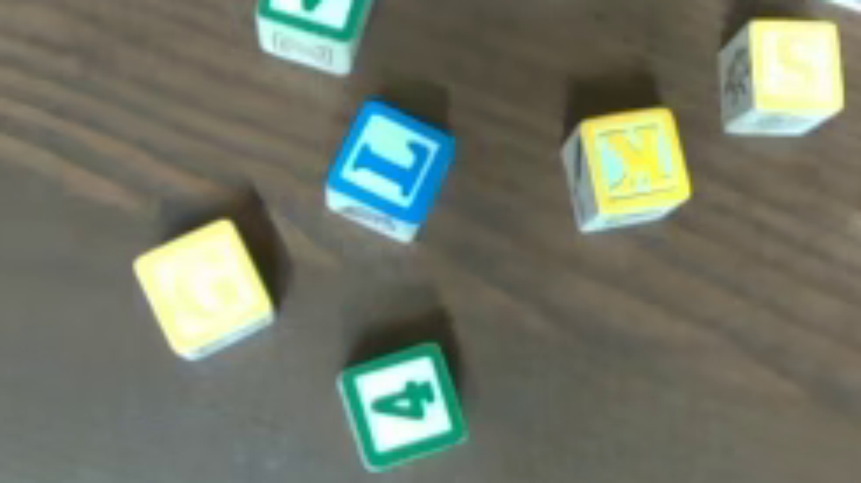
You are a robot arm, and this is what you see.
Question: Seen through the front of a slide of this image, which side holds the yellow cube seen at (x=204, y=285), right or left?
Answer: left

Question: If one sentence says the yellow cube seen at (x=204, y=285) is not left of centre and another says the yellow cube seen at (x=204, y=285) is not right of centre, which sentence is wrong, the first or the second?
Answer: the first

